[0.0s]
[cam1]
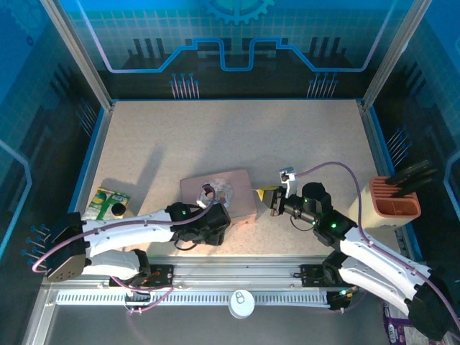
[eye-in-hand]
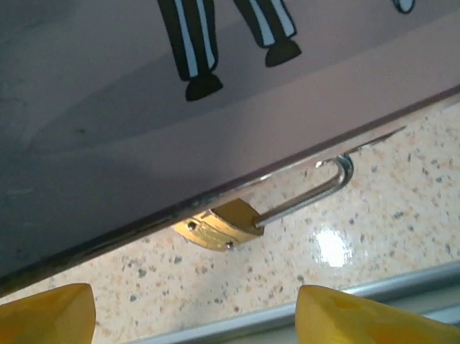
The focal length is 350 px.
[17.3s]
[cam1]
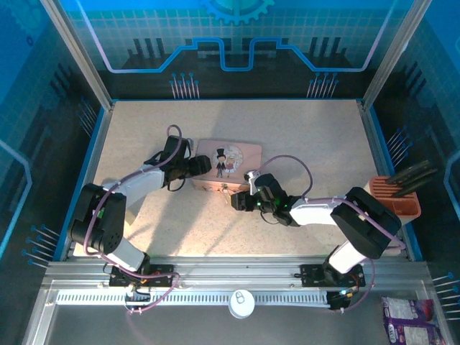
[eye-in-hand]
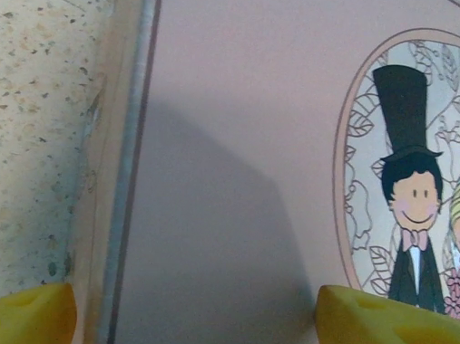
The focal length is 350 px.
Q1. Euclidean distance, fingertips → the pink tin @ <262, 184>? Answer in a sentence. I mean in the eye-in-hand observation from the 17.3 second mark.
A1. From the end effector fingertips to the pink tin @ <262, 184> it is 3.6 centimeters.

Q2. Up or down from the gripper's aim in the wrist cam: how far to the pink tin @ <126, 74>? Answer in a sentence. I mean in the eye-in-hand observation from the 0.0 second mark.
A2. The vertical component of the pink tin @ <126, 74>'s offset from the gripper axis, in the wrist image, is 6.1 centimeters up.

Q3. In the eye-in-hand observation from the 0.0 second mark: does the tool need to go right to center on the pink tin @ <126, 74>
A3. nope

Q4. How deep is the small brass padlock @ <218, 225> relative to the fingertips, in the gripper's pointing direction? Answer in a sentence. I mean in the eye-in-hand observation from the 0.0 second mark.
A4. Only counting the approach direction, the small brass padlock @ <218, 225> is forward of the fingertip plane by 5.1 centimeters.

